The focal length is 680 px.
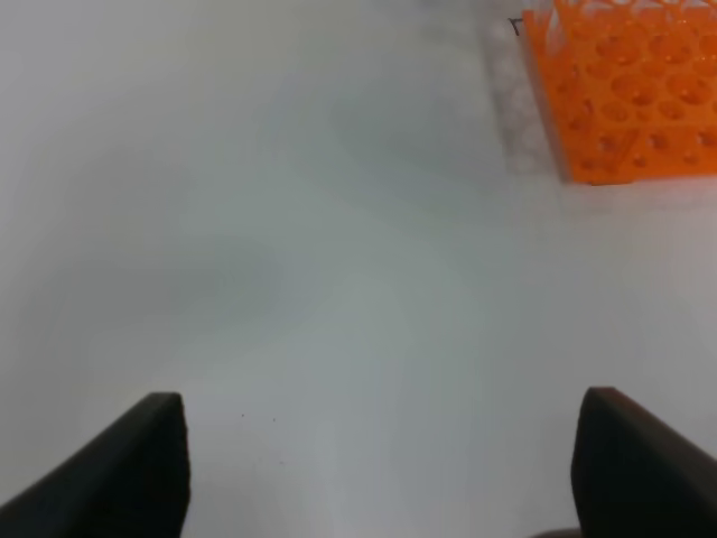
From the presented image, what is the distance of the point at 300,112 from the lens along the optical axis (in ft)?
1.585

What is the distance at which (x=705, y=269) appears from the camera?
1.385ft

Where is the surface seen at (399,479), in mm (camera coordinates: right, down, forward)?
(22, 109, 349)

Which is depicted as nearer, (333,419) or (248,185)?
(333,419)

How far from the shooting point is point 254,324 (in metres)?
0.394

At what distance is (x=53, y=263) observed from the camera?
0.411 metres

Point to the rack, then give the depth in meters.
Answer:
(627, 91), 0.429 meters

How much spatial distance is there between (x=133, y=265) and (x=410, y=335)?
17.1 centimetres

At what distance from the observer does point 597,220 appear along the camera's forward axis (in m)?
0.440

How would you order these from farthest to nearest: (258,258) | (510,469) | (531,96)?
(531,96) → (258,258) → (510,469)

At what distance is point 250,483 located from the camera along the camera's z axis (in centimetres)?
34.6

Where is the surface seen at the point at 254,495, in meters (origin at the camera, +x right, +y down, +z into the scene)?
(-0.051, 0.115, 0.343)

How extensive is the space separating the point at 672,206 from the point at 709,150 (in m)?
0.041

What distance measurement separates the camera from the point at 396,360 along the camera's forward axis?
0.384 meters

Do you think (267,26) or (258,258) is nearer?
(258,258)

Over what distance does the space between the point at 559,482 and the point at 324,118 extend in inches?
11.07

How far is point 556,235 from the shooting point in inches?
17.03

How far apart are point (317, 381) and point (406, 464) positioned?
65 mm
